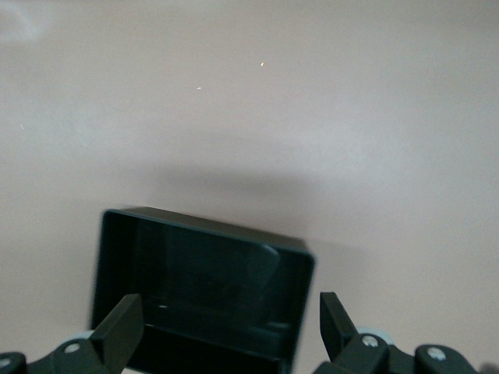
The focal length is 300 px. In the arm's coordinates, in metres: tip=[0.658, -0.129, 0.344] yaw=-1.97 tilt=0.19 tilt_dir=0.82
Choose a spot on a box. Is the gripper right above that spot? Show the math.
Box: at (222, 287)
Where the gripper would land: (280, 212)
Error right in the picture ≈ -0.098 m
Error up in the picture ≈ -0.129 m
Picture right, in the arm's axes = (cos(yaw), sin(yaw)) = (cos(-1.97), sin(-1.97)) = (-0.389, -0.921)
Picture up, in the arm's axes = (-sin(yaw), cos(yaw)) = (0.921, -0.389)
Move = error right × picture right + error up × picture up = -0.098 × (-0.389, -0.921) + (-0.129) × (0.921, -0.389) = (-0.081, 0.140) m
New position = tip + move = (0.658, -0.129) + (-0.081, 0.140) = (0.577, 0.011) m
Distance to move = √((-0.081)² + 0.140²) = 0.162 m
Lined up (within 0.02 m)? 0.162 ≥ 0.02, so no
